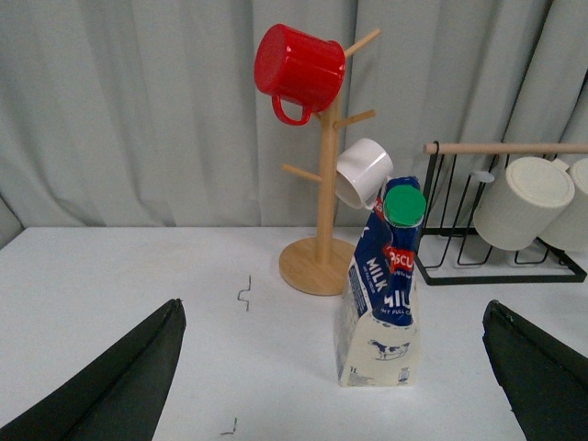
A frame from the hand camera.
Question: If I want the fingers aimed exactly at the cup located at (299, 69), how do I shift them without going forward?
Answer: left: 4 mm, then up: 25 mm

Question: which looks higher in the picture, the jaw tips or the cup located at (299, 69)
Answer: the cup located at (299, 69)

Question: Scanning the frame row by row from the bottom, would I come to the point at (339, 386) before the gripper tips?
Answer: yes

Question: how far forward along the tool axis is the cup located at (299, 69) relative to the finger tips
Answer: 292 mm

